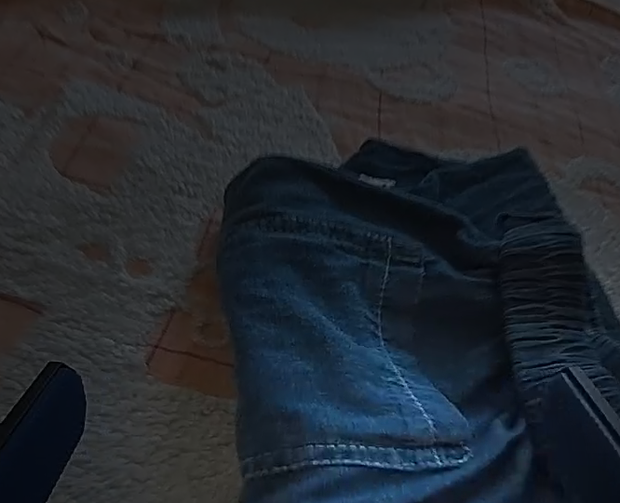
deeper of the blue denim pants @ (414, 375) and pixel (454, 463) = blue denim pants @ (414, 375)
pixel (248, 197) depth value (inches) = 9.0
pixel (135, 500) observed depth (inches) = 6.7
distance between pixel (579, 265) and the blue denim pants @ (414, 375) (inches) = 2.9
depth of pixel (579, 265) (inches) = 7.6
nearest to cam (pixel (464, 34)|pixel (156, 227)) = pixel (156, 227)
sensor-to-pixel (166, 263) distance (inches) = 9.6
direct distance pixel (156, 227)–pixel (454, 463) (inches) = 6.6
